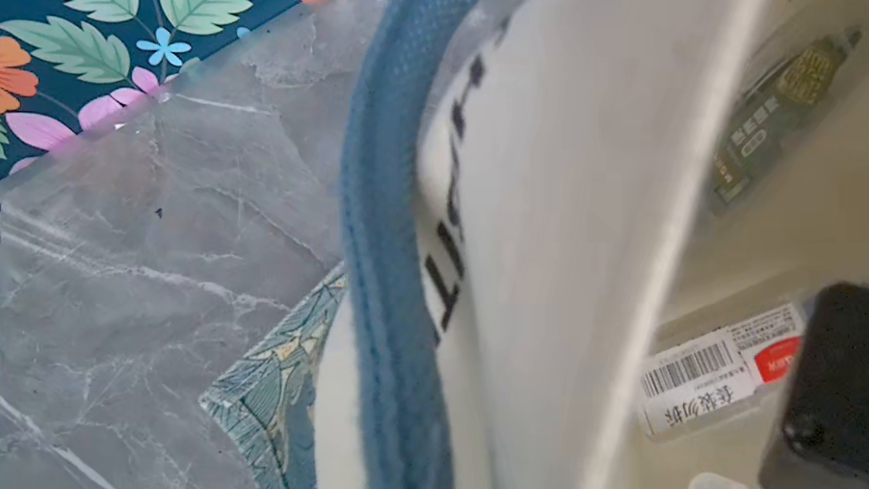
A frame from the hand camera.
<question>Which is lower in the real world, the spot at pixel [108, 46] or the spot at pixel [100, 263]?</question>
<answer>The spot at pixel [100, 263].</answer>
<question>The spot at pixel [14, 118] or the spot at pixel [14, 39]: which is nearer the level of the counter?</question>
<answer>The spot at pixel [14, 118].</answer>
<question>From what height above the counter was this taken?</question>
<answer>0.307m.</answer>
